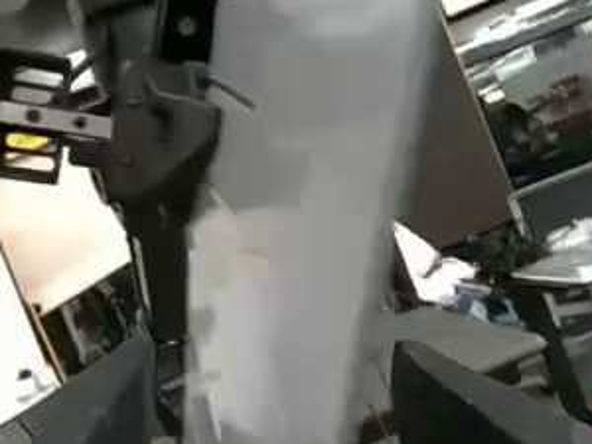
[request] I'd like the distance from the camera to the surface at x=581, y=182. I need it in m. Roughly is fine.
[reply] It's about 2.96 metres away.
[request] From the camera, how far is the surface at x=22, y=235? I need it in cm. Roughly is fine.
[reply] That's 318 centimetres.
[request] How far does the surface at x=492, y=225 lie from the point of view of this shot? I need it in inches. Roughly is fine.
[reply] Somewhere near 134 inches.
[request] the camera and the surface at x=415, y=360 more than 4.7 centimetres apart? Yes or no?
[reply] Yes
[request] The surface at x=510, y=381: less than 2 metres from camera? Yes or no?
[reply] Yes
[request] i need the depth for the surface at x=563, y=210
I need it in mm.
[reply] I'd estimate 2966 millimetres.
